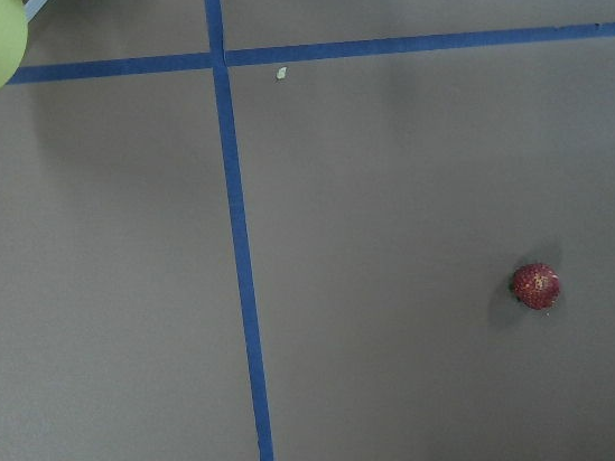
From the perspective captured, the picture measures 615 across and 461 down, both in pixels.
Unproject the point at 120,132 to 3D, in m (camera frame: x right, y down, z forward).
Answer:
(-0.117, -0.061, 0.322)

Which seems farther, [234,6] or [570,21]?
[570,21]

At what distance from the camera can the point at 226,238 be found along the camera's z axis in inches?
13.35

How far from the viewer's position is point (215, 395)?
34.7 centimetres

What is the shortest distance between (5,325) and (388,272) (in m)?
0.250

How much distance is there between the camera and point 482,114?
36.1 cm

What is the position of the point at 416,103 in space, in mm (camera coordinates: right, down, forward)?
(73, -85, 352)

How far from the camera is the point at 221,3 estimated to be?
326 mm

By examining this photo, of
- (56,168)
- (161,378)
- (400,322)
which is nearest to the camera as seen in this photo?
(56,168)

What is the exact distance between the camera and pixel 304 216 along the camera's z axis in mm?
346

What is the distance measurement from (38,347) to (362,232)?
22.2cm

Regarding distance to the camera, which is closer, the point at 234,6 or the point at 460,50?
the point at 234,6

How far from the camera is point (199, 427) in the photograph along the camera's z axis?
0.347m

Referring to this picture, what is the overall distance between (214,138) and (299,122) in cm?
5.6

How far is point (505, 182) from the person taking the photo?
368mm

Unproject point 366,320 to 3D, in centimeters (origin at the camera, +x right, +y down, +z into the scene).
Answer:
(4.1, 6.2, 36.0)

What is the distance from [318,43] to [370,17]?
3.8 cm

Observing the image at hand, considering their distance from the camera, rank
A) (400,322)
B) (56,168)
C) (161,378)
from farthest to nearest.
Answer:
(400,322) > (161,378) > (56,168)

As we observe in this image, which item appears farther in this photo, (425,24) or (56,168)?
(425,24)

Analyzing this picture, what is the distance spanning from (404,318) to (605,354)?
159mm

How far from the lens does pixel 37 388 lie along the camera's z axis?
1.073 ft

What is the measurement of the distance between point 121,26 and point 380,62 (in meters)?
0.166

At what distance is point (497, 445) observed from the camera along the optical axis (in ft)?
1.262
